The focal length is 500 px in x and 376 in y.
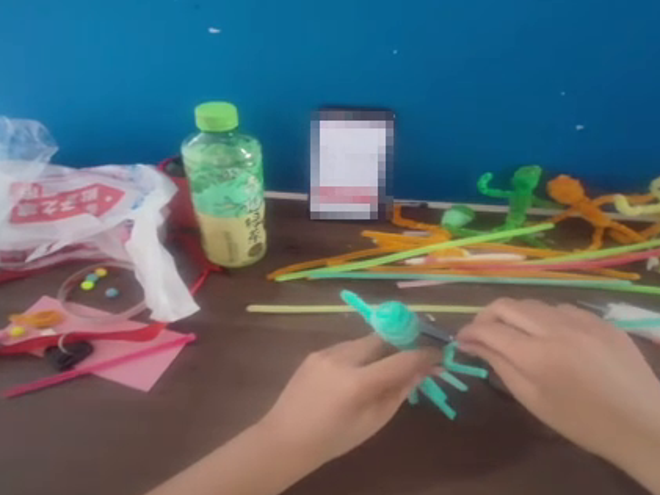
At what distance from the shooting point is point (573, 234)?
54.6 cm

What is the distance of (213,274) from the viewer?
1.558ft

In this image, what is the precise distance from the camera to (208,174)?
37.1 cm

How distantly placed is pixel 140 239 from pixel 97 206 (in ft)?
0.375

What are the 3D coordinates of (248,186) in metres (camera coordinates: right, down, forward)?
(-0.066, -0.067, 0.392)

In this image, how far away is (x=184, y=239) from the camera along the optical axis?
491mm

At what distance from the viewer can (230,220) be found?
0.422 m

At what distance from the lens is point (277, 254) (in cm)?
51.0

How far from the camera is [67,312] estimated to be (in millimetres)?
432

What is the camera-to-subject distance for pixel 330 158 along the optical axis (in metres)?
0.490

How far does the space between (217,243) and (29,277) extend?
0.611ft

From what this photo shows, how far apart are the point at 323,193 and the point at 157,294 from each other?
0.213m

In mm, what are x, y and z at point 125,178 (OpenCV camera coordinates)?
(-203, -92, 476)

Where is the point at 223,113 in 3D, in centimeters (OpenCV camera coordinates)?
(-7.8, -13.1, 34.8)

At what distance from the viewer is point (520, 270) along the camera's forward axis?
493mm
